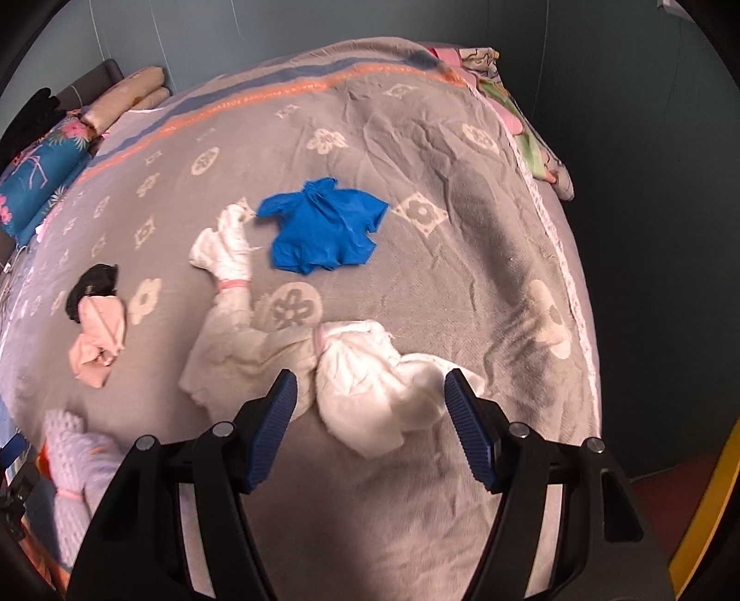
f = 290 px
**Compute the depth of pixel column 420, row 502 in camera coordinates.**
4.3 inches

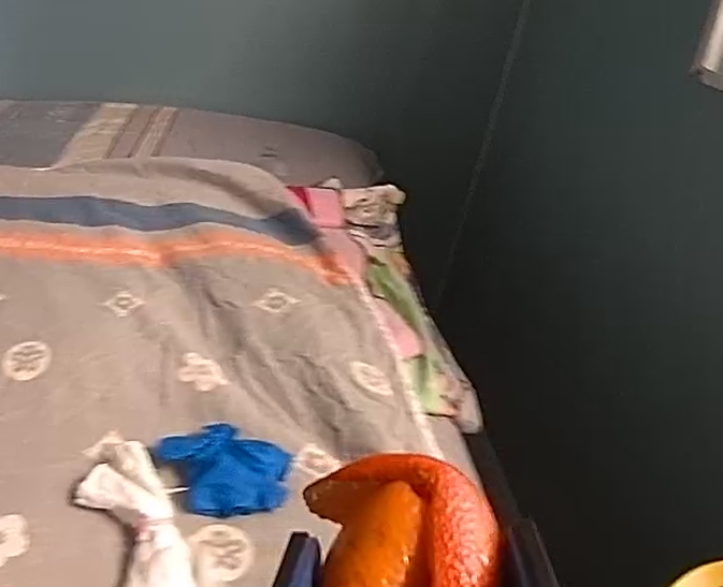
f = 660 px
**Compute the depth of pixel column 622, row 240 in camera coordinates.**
40.2 inches

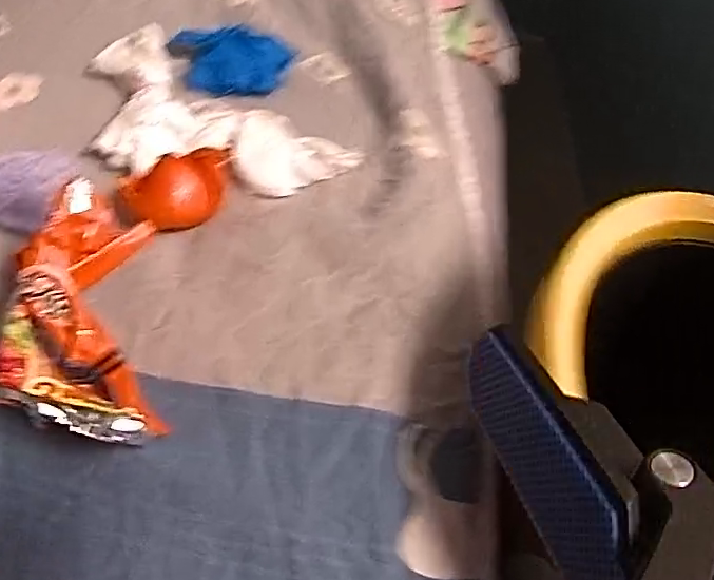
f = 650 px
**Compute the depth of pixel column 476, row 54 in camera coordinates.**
23.6 inches

